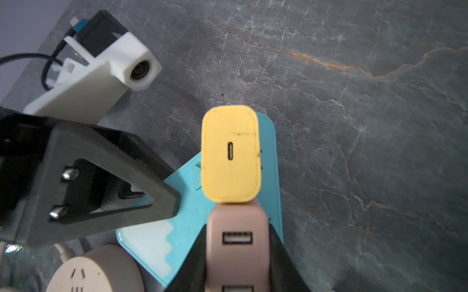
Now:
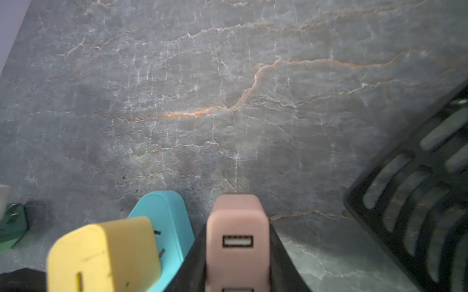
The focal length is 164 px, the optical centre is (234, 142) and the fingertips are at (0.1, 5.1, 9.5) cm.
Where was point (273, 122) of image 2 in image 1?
[426, 114]
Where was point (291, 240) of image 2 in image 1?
[392, 234]
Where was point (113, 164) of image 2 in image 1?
[215, 78]
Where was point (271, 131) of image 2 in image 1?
[418, 122]
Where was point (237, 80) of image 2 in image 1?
[398, 50]
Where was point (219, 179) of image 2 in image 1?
[331, 142]
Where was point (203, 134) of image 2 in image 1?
[330, 91]
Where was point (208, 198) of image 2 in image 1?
[311, 154]
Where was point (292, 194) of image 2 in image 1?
[415, 194]
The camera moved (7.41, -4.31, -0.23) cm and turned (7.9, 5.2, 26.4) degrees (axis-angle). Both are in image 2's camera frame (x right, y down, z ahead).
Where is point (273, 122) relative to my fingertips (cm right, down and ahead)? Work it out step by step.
Same point in image 1: (426, 114)
Lens distortion: small
With the camera's turn undone = (426, 114) rotated by (-7.9, -5.2, -26.4) degrees = (365, 69)
Parallax in x = 365 - 273 = 92 px
Pixels from centre = 365 - 234 = 131 px
Depth = (focal length · move right - pixels from centre · move ahead) / parallax = (164 · 7.41 - 131 · (-0.23)) / 92 = (1215.24 - (-30.13)) / 92 = 1245.37 / 92 = 13.5 cm
Right of the camera = (x - centre x) · depth / focal length = (273 - 234) · 13.5 / 164 = 3.2 cm
Down from the camera = (y - centre y) · depth / focal length = (122 - 142) · 13.5 / 164 = -1.6 cm
Offset = (right, down, depth) - fingertips = (3.2, -1.6, 13.5) - (0.1, 5.1, 9.5) = (3.1, -6.7, 4.0) cm
Between the fingers? no
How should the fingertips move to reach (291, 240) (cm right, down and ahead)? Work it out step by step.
Same point in image 1: (392, 234)
Lens distortion: small
With the camera's turn undone = (392, 234) rotated by (-7.9, -5.2, -26.4) degrees = (401, 178)
Parallax in x = 401 - 291 = 110 px
Pixels from centre = 401 - 234 = 167 px
Depth = (focal length · move right - pixels from centre · move ahead) / parallax = (164 · 7.41 - 167 · (-0.23)) / 110 = (1215.24 - (-38.41)) / 110 = 1253.65 / 110 = 11.4 cm
Right of the camera ≈ 4.0 cm
Down from the camera ≈ 6.3 cm
Offset = (right, down, depth) - fingertips = (4.0, 6.3, 11.4) - (0.1, 5.1, 9.5) = (3.9, 1.2, 1.9) cm
Between the fingers? no
